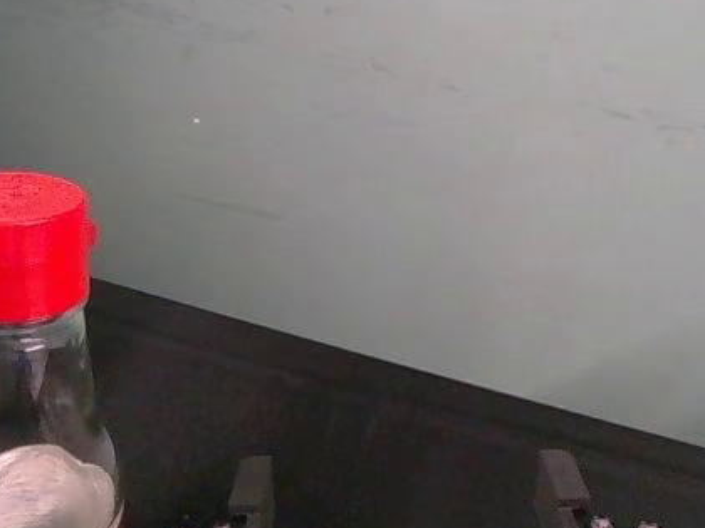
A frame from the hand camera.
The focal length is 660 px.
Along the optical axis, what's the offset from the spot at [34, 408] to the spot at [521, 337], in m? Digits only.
0.576
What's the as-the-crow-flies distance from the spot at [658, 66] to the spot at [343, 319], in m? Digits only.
0.417
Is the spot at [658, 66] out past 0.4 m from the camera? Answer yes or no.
yes
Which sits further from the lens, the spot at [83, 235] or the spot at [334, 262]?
spot at [334, 262]
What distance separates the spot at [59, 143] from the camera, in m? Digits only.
0.760
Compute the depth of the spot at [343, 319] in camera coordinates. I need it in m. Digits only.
0.764
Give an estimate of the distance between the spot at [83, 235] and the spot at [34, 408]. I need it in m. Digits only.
0.040
